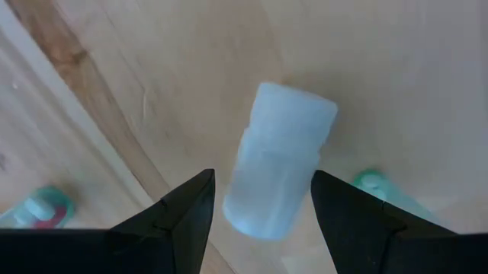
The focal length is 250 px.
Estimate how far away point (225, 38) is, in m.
0.11
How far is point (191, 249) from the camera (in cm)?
7.3
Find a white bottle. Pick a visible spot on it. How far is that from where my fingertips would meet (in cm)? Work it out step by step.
Where the fingertips would meet: at (268, 182), depth: about 11.0 cm
White bottle: at (292, 113), depth: about 9.5 cm
Forward = object depth - fingertip depth = 9.5 - 11.0 = -1.5 cm
Right of the fingertips: about 0.8 cm
Down from the fingertips: about -2.9 cm
Total distance = sqrt(forward^2 + right^2 + down^2) = sqrt((-1.5)^2 + 0.8^2 + (-2.9)^2) = 3.4 cm
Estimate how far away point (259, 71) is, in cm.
11.6
